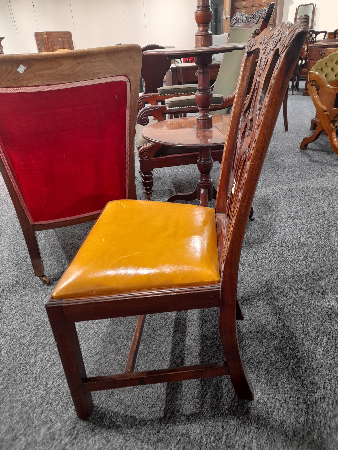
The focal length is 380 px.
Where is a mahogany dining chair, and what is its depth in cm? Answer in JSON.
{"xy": [178, 242], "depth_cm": 87.2}
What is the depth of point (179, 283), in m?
0.79
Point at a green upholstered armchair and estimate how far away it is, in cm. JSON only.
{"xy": [188, 101], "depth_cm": 183.5}
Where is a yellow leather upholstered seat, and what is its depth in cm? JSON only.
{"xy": [143, 250], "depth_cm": 85.4}
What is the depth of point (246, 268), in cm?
141.8
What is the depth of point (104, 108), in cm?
119.4
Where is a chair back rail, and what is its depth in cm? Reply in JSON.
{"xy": [254, 130], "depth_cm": 72.4}
